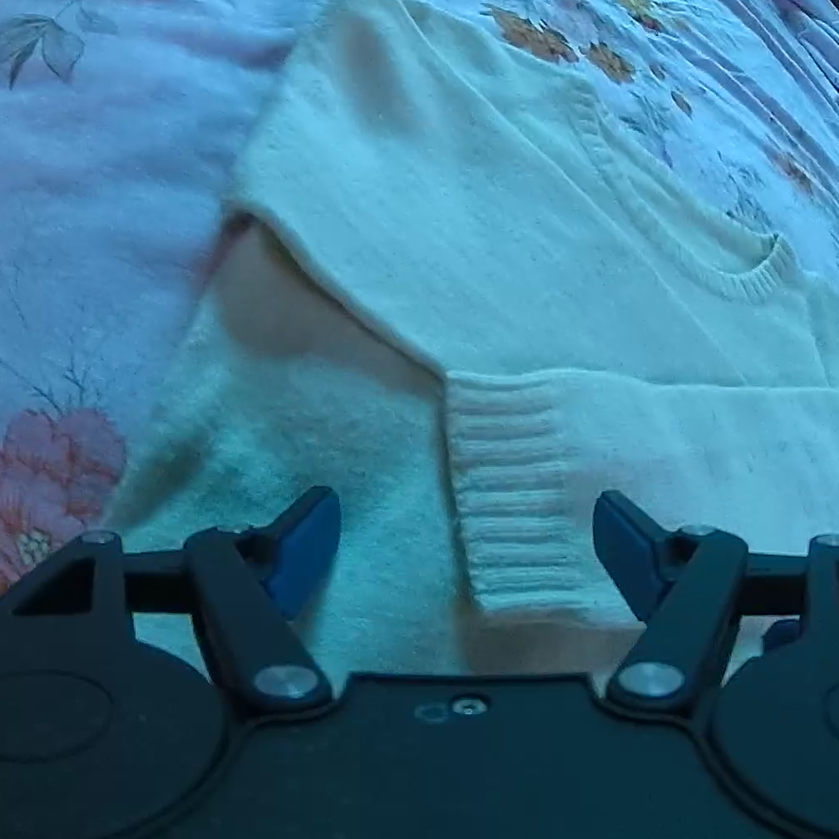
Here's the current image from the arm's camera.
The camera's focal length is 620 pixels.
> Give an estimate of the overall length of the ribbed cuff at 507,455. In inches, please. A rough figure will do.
3 in
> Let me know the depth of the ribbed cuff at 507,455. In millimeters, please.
184 mm
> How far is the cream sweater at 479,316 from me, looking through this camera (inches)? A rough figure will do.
8 in
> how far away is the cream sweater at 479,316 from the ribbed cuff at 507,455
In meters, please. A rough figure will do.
0.05 m
